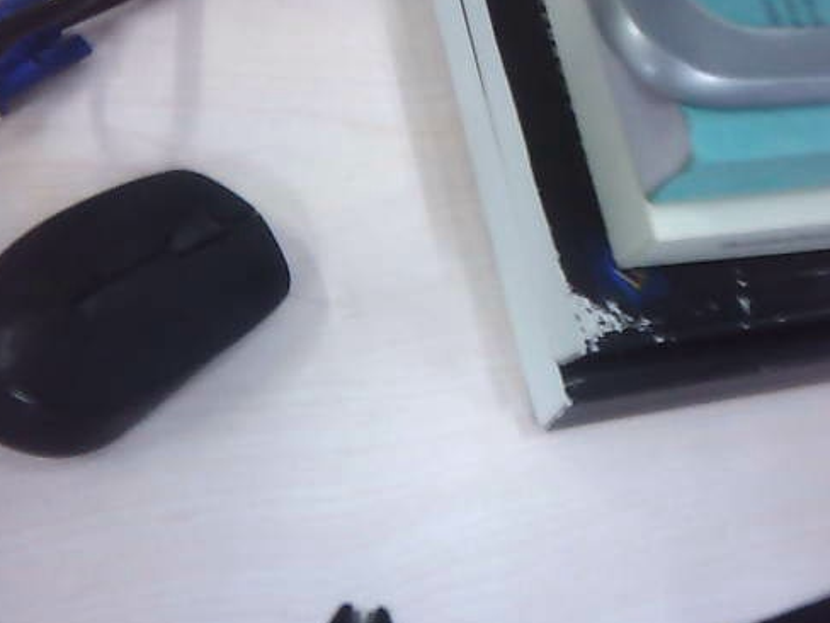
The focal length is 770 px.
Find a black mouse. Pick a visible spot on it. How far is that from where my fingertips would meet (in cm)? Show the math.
Where the fingertips would meet: at (362, 619), depth ≈ 9.5 cm
Black mouse: at (119, 295), depth ≈ 21.2 cm
Forward = object depth - fingertip depth = 21.2 - 9.5 = 11.7 cm
Right of the fingertips ≈ -7.8 cm
Down from the fingertips ≈ -4.2 cm
Total distance = √(forward² + right² + down²) = √(11.7² + (-7.8)² + (-4.2)²) = 14.7 cm
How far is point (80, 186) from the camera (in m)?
0.253
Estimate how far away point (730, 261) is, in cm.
24.2
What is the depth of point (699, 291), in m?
0.237
